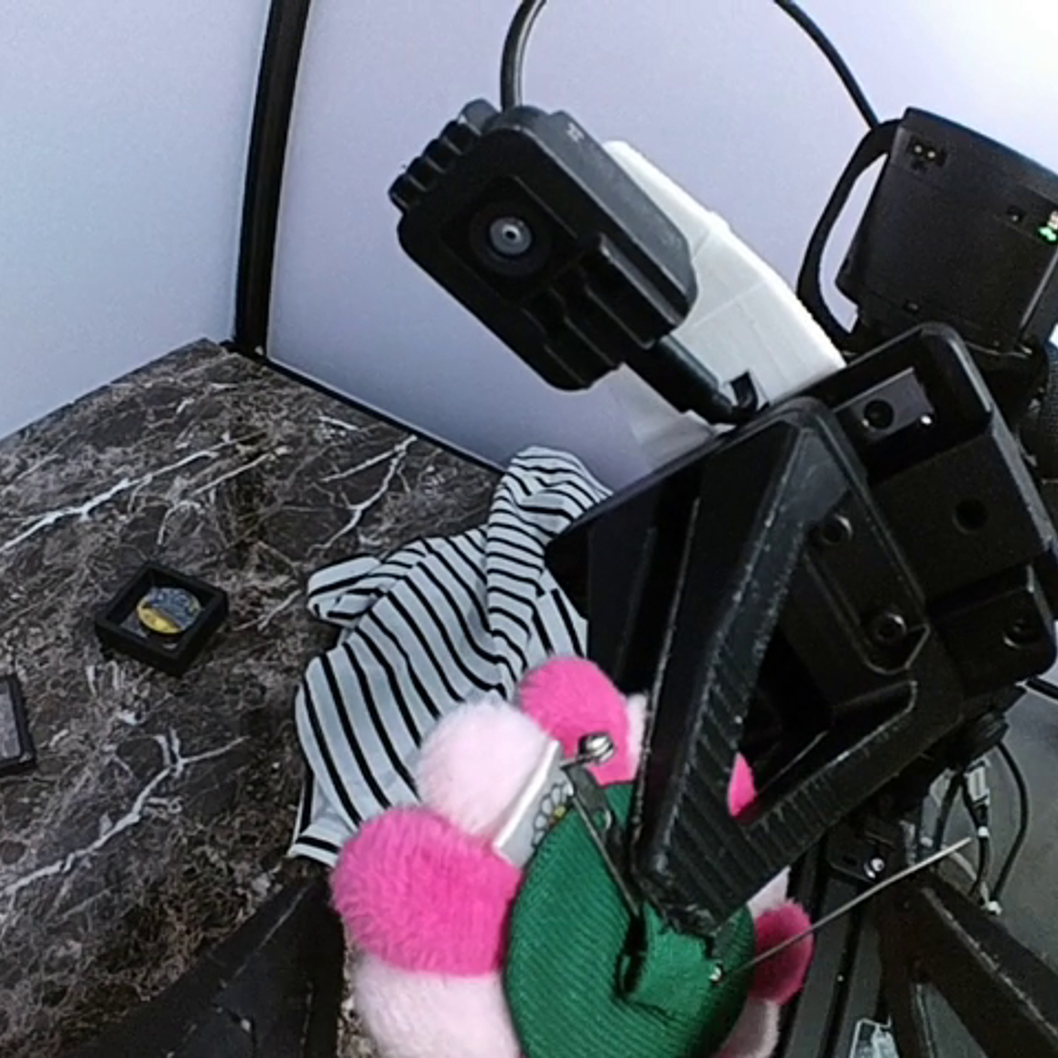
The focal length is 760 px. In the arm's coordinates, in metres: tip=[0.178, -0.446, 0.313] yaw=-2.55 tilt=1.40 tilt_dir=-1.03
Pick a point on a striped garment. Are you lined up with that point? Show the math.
Striped garment: at (446, 622)
Spot straight below the gripper: (601, 924)
Offset right in the picture ≈ -0.035 m
Offset up in the picture ≈ 0.312 m
Picture right, in the arm's axes = (cos(yaw), sin(yaw)) = (cos(-2.55), sin(-2.55)) = (-0.830, -0.558)
Picture up, in the arm's axes = (-sin(yaw), cos(yaw)) = (0.558, -0.830)
Move = offset right × picture right + offset up × picture up = -0.035 × (-0.830, -0.558) + 0.312 × (0.558, -0.830) = (0.203, -0.239) m
Target = tip + move = (0.178, -0.446) + (0.203, -0.239) = (0.381, -0.685) m
Length of the move = √(0.203² + (-0.239)²) = 0.314 m
Lined up (within 0.02 m)? 0.314 ≥ 0.02, so no
